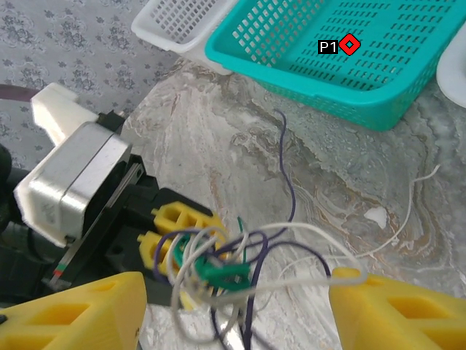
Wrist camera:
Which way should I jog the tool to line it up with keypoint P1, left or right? Right
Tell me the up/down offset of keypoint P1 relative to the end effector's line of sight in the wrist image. Up: 7.0 cm
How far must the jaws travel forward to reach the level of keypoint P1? 34.3 cm
